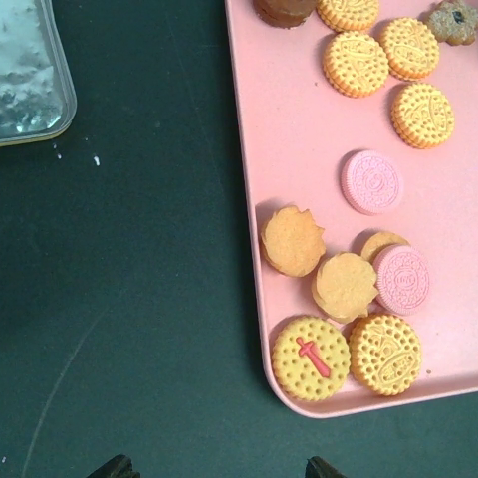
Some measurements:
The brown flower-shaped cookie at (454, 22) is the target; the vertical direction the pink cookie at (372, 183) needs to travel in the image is up.
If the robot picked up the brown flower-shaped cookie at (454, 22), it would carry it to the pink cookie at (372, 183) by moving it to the left in the frame.
